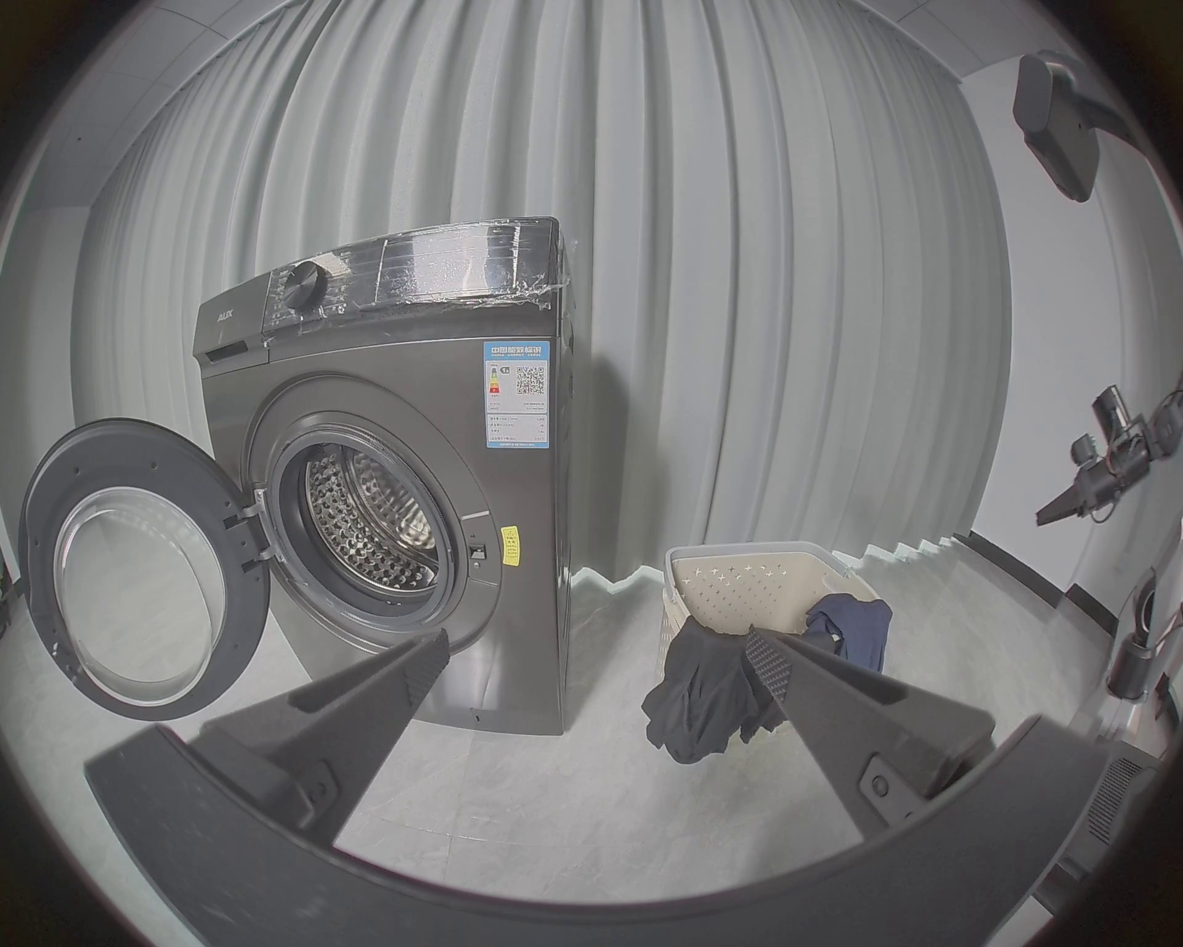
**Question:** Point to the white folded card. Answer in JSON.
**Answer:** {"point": null}

**Question:** Give a pixel on a yellow sticker, and its distance along the optical axis in inches. Answer in JSON.
**Answer:** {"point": [510, 542], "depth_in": 14.7}

